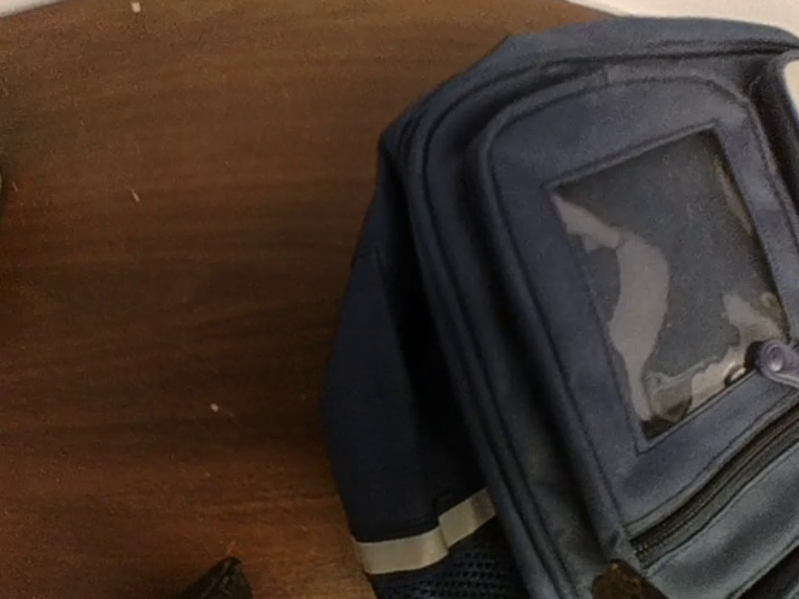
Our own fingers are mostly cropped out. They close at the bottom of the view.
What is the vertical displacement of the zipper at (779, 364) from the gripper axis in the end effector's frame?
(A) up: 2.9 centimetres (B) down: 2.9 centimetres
(A) up: 2.9 centimetres
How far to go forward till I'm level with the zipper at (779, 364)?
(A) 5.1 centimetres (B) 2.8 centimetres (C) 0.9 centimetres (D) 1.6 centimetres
(A) 5.1 centimetres
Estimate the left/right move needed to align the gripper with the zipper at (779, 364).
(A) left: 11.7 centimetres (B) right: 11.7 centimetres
(B) right: 11.7 centimetres
